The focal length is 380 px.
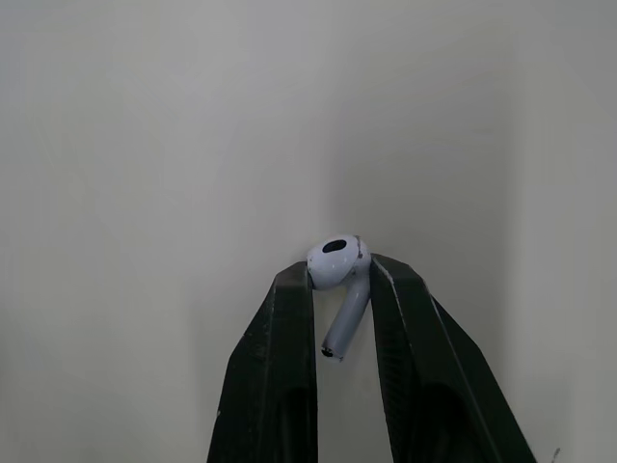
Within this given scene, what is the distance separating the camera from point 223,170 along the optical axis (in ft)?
0.32

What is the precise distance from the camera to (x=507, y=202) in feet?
0.32

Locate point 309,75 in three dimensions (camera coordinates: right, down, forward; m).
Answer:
(0.000, -0.039, 0.092)

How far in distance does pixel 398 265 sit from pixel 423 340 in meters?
0.03

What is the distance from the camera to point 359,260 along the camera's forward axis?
0.309ft

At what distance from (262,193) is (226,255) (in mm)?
19

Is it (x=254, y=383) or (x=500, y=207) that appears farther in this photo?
(x=500, y=207)

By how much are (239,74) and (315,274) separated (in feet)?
0.17

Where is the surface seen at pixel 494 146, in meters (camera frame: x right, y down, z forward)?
(0.047, -0.022, 0.096)

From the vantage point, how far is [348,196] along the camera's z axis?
0.320ft

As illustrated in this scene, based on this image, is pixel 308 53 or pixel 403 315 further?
pixel 308 53

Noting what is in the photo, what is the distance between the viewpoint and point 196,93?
0.09 metres

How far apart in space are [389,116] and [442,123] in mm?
13

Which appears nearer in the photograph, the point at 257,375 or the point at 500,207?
the point at 257,375

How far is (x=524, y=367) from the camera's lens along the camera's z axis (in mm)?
106

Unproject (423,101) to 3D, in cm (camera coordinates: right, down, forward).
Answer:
(2.8, -3.3, 9.3)

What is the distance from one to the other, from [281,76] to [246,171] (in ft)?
0.08

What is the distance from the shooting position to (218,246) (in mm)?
101

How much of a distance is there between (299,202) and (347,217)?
0.043 feet

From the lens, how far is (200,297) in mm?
104

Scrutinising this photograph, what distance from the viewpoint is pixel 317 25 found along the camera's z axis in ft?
0.30
